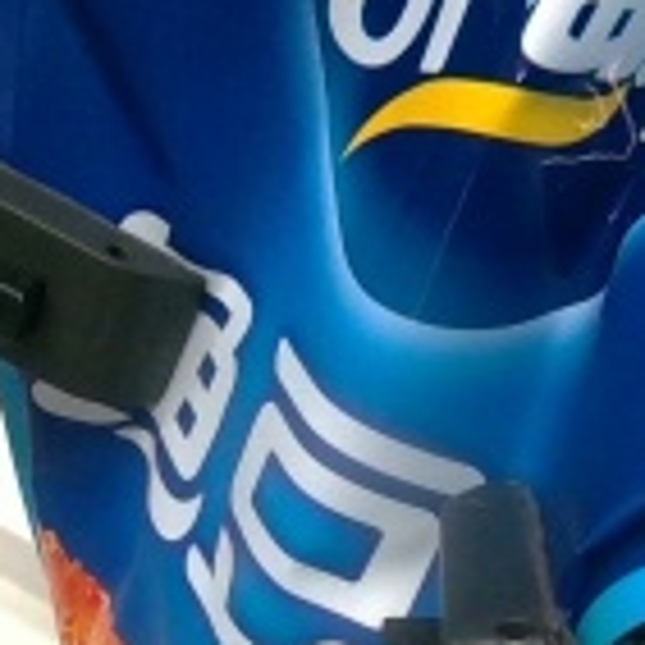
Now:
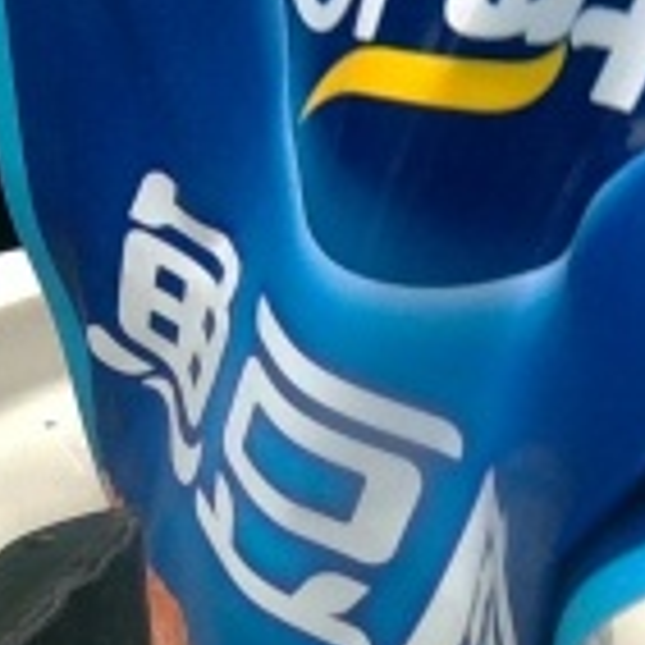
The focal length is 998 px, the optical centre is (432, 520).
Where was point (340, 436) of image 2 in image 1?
moved
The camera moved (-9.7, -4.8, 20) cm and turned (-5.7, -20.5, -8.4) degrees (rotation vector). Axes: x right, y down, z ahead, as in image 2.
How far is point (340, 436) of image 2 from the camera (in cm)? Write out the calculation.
In image 1: it moved, so can't triangulate
Estimated depth ≈ 11.1 cm
